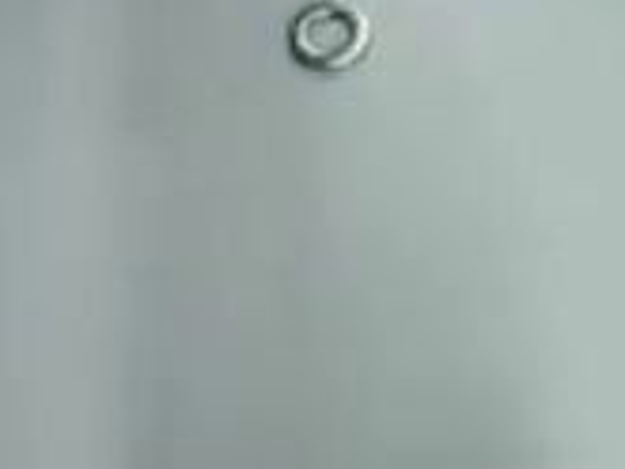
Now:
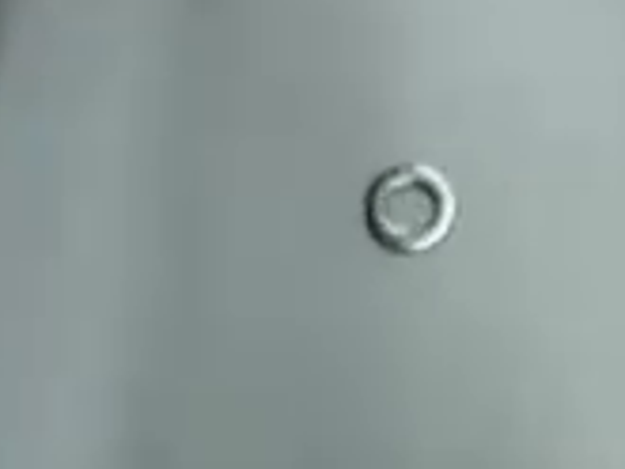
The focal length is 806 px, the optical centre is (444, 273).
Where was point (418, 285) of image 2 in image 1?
[338, 99]
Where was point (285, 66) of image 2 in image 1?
out of view
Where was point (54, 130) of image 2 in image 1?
[15, 14]
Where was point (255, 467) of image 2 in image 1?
[205, 268]
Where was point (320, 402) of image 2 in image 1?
[260, 204]
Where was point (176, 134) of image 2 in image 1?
[122, 0]
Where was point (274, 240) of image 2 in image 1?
[213, 73]
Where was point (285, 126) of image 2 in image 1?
out of view
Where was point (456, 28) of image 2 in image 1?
out of view
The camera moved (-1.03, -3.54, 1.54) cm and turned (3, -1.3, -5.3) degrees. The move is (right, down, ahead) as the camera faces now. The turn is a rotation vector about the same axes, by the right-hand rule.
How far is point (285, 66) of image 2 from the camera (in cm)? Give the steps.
In image 1: out of view, so can't triangulate
Depth by eye ≈ 18.3 cm
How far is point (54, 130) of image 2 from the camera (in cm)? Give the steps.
In image 1: (15, 14)
Lens distortion: too large to triangulate
Depth by eye ≈ 17.9 cm
